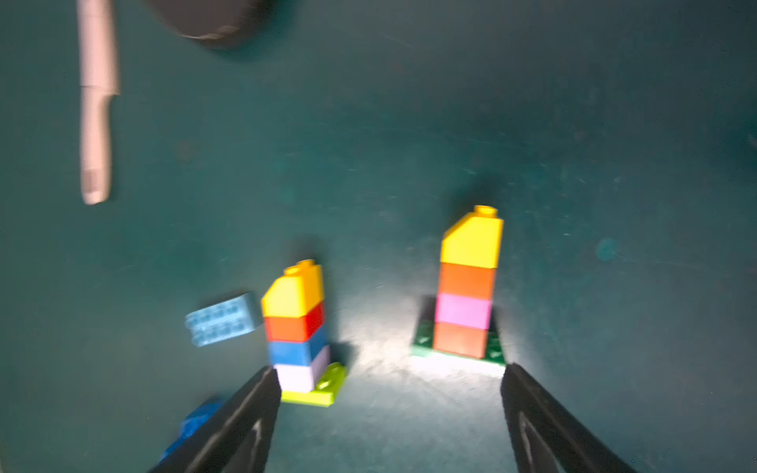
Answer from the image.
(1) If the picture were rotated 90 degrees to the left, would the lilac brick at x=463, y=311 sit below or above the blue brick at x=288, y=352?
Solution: above
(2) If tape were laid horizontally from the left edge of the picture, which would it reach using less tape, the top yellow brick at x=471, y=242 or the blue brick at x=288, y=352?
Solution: the blue brick
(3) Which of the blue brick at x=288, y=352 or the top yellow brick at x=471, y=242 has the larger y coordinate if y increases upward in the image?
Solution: the top yellow brick
